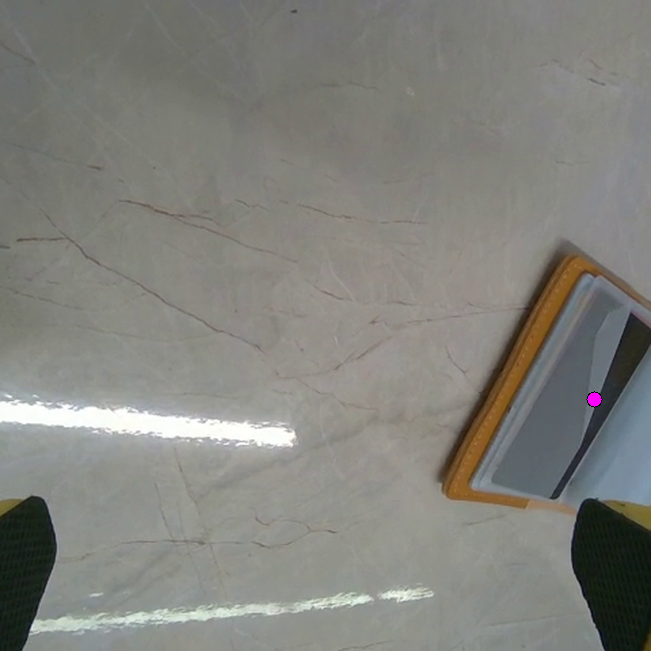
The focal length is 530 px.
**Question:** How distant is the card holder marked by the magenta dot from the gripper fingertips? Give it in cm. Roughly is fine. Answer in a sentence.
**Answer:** The card holder marked by the magenta dot is located 18 centimeters from the end effector's fingertips.

